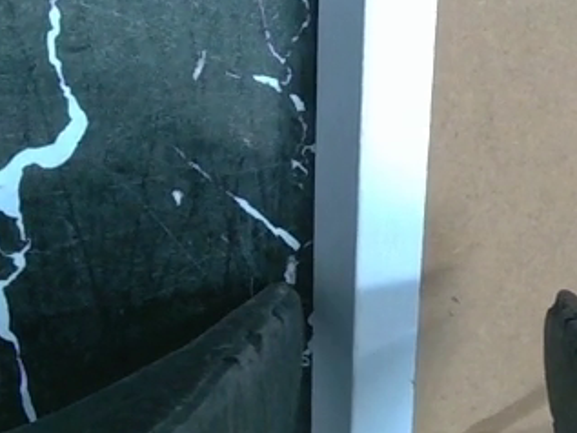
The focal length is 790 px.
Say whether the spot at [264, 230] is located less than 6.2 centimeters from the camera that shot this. no
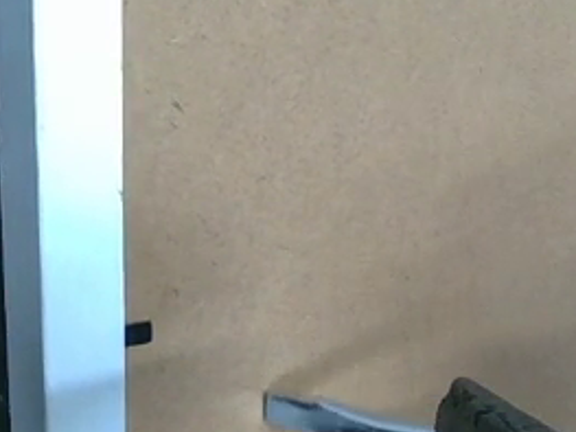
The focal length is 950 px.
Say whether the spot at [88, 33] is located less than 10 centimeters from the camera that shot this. no
